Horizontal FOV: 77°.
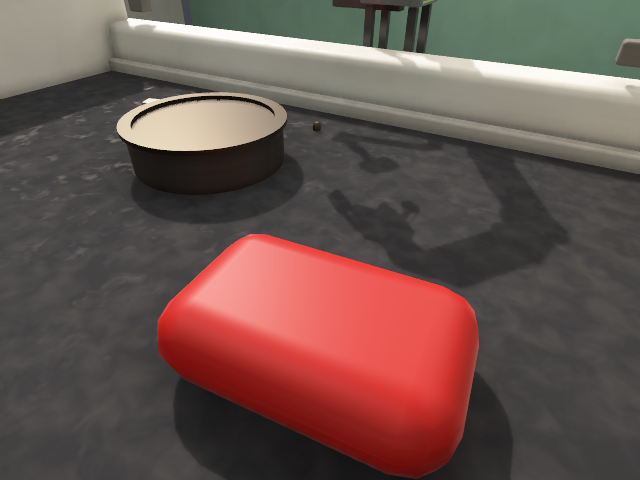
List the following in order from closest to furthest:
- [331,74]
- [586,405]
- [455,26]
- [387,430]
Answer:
[387,430], [586,405], [331,74], [455,26]

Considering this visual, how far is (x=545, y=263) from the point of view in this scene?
0.66m

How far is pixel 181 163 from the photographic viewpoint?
2.553ft

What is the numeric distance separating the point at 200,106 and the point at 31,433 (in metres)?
0.77

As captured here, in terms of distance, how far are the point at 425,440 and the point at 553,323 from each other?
12.73 inches

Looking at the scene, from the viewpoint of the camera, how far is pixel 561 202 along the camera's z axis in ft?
2.66

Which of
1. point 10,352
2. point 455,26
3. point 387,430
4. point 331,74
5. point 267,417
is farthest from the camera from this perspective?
point 455,26

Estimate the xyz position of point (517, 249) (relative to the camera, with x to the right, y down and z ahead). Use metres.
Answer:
(0.335, 0.016, 0.684)

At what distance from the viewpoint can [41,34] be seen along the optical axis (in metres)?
1.34

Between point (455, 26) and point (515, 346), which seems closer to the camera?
point (515, 346)

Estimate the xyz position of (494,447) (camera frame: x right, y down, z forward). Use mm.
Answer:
(179, 213, 415)

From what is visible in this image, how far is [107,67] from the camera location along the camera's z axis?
5.174ft

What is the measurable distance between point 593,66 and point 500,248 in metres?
4.03

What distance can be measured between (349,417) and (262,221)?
0.46 meters

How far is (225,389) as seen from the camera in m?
0.40

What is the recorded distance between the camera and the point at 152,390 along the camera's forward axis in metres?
0.46

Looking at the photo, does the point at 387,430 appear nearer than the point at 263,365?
Yes

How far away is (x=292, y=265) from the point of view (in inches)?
18.65

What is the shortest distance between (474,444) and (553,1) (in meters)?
4.36

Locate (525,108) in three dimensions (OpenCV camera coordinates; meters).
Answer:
(0.505, -0.323, 0.993)

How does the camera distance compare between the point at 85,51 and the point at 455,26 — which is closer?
the point at 85,51

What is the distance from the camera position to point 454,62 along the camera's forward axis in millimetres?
1081

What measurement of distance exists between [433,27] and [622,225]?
13.323 ft
